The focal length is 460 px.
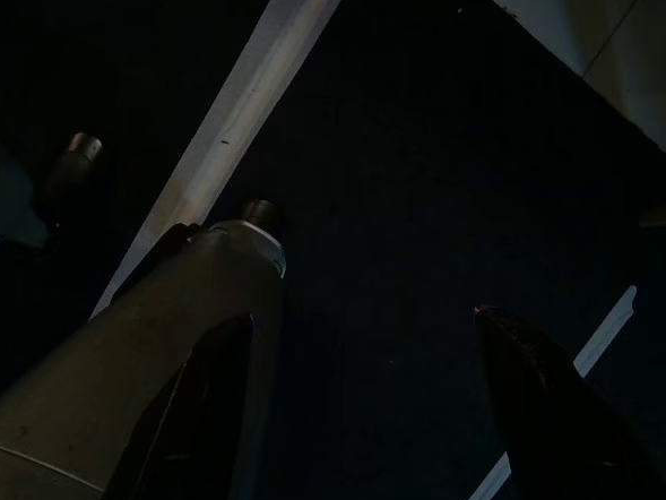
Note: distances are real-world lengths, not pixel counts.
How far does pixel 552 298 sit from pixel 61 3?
0.787 meters

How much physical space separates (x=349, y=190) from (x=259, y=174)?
0.418ft

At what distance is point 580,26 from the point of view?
25.28 inches

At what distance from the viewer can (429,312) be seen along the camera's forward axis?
70.4 centimetres

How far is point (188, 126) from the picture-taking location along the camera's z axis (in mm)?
591

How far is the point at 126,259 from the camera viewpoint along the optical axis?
61.9 centimetres

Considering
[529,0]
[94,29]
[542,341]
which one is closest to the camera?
[542,341]

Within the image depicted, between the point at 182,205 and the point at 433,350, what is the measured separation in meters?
0.434

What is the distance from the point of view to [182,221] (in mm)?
620

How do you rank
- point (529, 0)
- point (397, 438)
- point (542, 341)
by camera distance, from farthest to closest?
point (397, 438) → point (529, 0) → point (542, 341)

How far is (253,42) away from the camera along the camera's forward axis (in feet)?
1.907

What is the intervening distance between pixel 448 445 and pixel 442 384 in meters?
0.112

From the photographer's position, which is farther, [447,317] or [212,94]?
[447,317]

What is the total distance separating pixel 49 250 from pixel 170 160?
200mm

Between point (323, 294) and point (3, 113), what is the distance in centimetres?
47.1

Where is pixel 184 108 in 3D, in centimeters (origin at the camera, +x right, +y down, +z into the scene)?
(-19.1, -18.3, 58.5)

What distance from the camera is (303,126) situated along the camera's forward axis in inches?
24.19

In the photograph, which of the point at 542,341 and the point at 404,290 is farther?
the point at 404,290

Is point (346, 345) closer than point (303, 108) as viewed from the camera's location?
No

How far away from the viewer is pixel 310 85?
604 mm

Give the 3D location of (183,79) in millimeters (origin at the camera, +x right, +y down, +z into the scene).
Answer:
(-190, -216, 577)

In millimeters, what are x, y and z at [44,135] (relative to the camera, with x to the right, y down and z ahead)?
(-361, -144, 562)

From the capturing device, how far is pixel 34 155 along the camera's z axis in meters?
0.565
